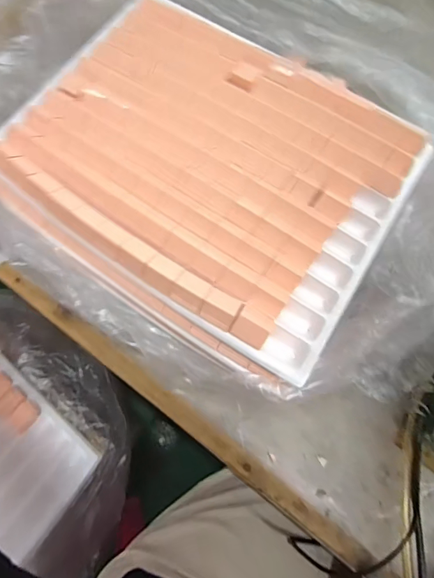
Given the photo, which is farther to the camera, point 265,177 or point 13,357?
point 13,357

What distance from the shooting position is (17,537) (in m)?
0.531

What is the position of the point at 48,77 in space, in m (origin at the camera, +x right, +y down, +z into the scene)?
(-0.195, -0.245, 0.431)

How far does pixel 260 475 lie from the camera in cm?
42.6

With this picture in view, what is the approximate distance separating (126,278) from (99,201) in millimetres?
81

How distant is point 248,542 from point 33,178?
45.6 centimetres

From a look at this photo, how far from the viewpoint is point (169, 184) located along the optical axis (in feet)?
1.329

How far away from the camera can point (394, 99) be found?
1.671 feet

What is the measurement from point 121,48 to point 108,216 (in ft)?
0.721

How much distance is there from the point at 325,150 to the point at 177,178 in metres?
0.158

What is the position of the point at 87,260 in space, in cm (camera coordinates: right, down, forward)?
(-13.3, -3.0, 41.0)

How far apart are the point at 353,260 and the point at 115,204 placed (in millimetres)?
235

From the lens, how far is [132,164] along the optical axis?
1.328 ft

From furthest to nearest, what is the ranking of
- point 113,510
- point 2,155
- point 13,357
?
point 113,510 > point 13,357 > point 2,155

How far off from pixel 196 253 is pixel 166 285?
4.0 cm

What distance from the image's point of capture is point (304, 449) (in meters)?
0.460

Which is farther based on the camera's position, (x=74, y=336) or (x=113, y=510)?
(x=113, y=510)

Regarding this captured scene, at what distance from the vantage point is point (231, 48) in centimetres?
45.3

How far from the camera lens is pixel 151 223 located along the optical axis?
38.7 centimetres

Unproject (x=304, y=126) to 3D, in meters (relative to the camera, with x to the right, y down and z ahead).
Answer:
(0.090, -0.173, 0.434)

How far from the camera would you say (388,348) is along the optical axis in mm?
452

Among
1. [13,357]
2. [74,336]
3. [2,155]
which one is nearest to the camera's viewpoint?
[2,155]

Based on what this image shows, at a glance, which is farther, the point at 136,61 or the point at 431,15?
the point at 431,15
